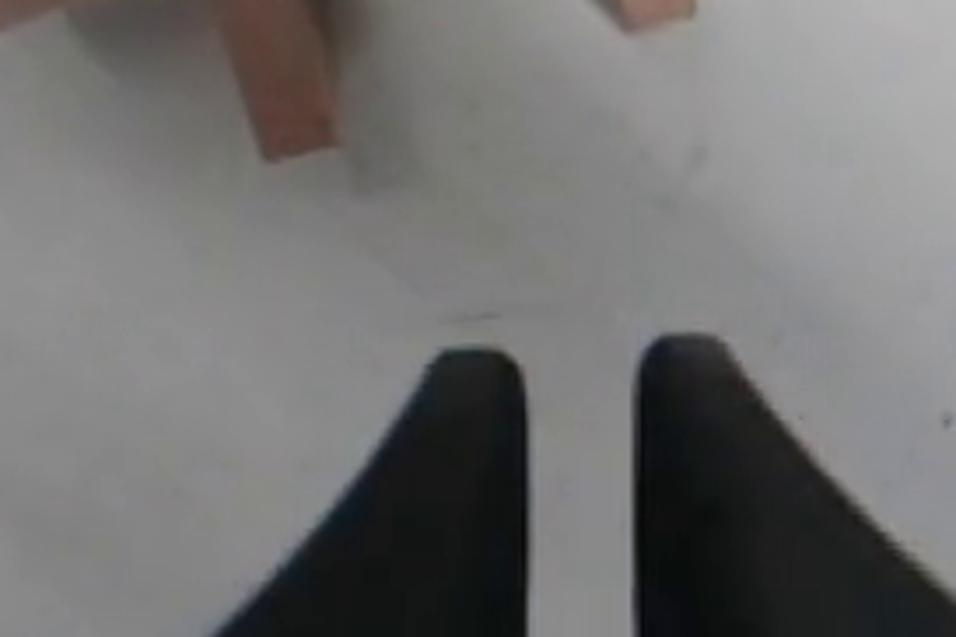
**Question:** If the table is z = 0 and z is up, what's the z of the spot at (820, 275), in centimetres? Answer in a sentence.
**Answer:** Its height is 0.0 cm.

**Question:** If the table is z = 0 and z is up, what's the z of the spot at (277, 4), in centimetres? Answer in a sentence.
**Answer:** It's 2.4 cm up.

